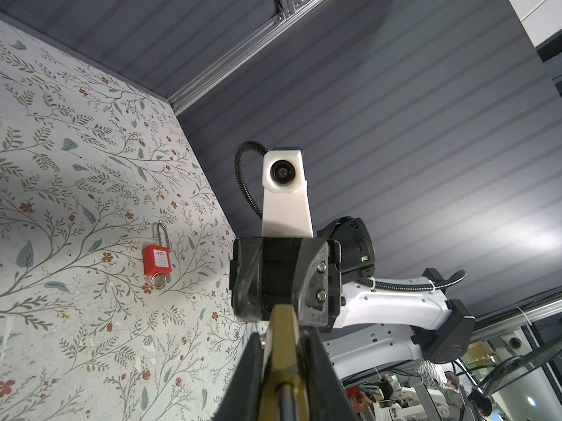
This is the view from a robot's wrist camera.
Which has more distance from the camera: the point at x=363, y=360 or the point at x=201, y=139?
Answer: the point at x=201, y=139
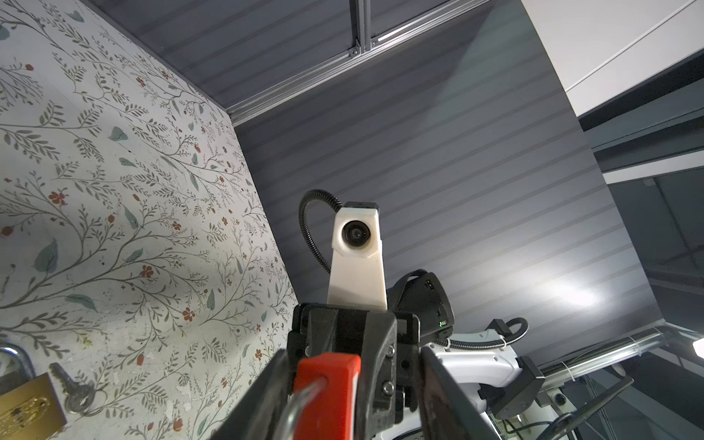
Which has more distance from the camera: the point at x=537, y=128 or the point at x=507, y=406?
Answer: the point at x=537, y=128
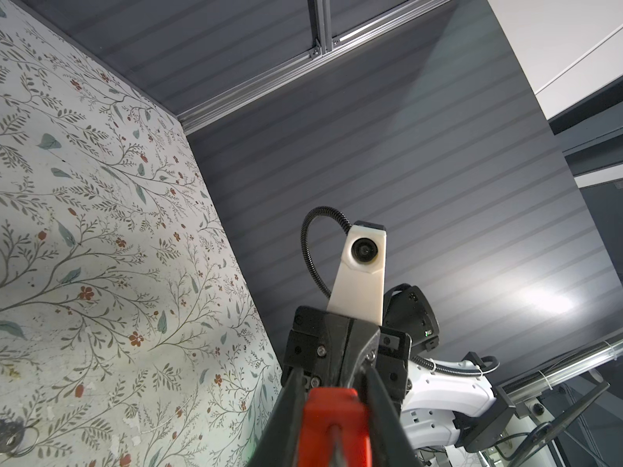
Which has more distance from the camera: the point at x=388, y=77 or the point at x=178, y=242?
Answer: the point at x=388, y=77
